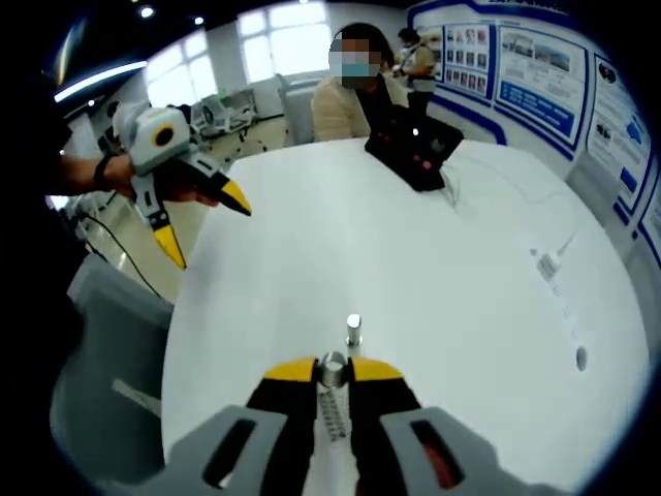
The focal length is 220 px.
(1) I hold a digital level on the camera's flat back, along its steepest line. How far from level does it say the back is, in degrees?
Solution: 42
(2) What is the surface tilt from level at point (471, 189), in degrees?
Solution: 0
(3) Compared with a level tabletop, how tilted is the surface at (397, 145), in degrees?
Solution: 55
